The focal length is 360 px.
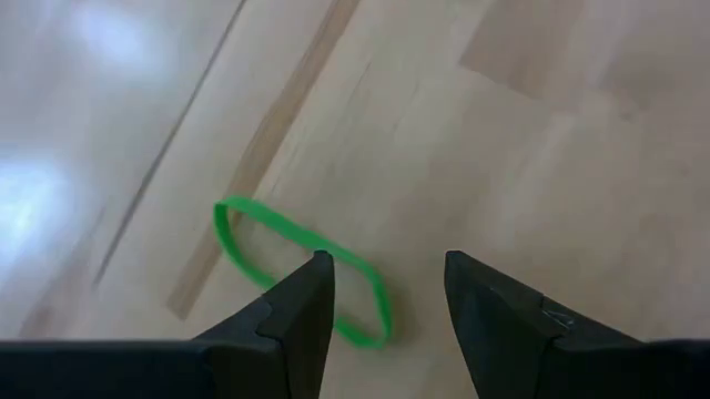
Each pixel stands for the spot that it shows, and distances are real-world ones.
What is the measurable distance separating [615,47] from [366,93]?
0.274 ft

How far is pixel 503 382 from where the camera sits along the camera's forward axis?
2.83 inches

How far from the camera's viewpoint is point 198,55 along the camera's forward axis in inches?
5.89

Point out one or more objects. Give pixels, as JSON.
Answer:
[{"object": "green rubber band", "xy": [296, 233]}]

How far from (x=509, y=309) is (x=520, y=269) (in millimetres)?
55

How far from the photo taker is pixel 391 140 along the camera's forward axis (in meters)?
0.130

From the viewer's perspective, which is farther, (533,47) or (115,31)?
(115,31)

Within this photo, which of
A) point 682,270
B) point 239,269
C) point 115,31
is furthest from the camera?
point 115,31

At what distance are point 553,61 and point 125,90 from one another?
171mm

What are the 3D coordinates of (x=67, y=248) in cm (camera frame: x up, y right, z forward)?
(-2.0, -12.9, 15.7)

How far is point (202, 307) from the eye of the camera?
0.141 m

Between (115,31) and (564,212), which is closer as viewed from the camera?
(564,212)

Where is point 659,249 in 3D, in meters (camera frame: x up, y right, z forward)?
(-0.015, 0.093, 0.110)

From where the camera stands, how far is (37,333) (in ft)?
0.516

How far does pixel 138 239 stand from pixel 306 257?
0.075 m

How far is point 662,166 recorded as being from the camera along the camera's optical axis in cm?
11.1

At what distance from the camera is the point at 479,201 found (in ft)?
0.401

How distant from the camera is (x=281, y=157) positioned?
0.138m
